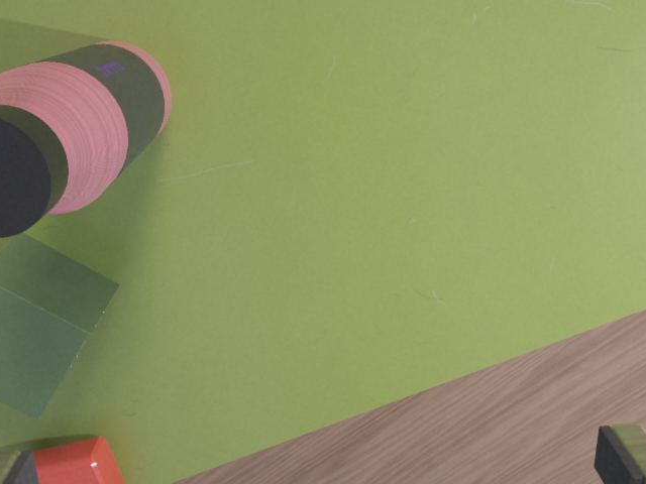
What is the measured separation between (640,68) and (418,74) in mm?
88

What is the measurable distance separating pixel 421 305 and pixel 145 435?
14.4 centimetres

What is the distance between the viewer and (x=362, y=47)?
0.276 m

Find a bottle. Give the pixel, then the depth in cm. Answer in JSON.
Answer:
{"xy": [44, 138], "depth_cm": 16.8}

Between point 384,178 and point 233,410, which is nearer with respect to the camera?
point 384,178

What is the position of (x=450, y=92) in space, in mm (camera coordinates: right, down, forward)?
(51, -60, 282)

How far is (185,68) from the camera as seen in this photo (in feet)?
0.908

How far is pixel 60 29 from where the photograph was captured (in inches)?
10.66

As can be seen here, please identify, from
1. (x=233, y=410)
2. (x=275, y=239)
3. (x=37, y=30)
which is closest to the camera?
(x=37, y=30)

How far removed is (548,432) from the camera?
34.0 centimetres

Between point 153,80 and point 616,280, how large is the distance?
0.699ft

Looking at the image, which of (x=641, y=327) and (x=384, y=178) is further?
(x=641, y=327)

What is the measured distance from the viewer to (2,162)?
6.46 inches

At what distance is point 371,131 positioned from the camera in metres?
0.287

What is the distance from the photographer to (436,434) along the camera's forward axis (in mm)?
339

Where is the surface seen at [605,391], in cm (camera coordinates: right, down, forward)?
(13.3, 7.1, 33.3)

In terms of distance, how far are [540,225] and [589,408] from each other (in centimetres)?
9.9

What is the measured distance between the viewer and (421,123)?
28.6cm

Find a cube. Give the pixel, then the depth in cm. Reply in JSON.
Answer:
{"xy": [23, 325], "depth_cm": 26.4}
